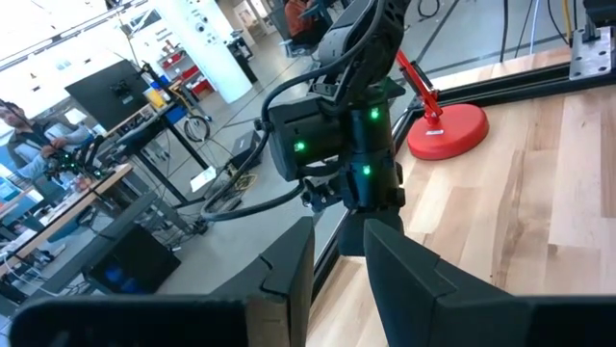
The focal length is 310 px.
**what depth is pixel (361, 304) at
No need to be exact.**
Somewhere near 17 in.

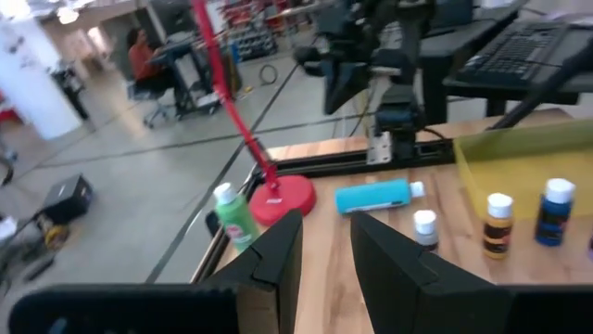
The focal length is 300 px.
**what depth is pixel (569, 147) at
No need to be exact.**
Somewhere near 22 in.

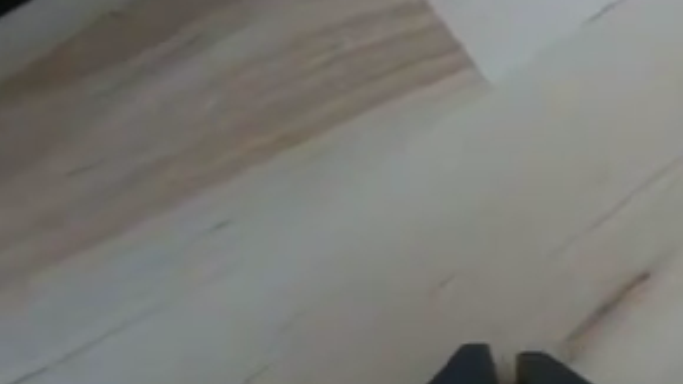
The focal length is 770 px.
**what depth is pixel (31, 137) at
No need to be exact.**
Somewhere near 5 in.

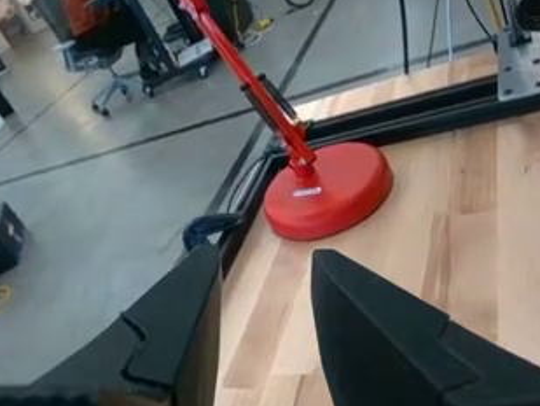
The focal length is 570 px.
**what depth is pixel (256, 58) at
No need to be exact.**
Somewhere near 158 in.

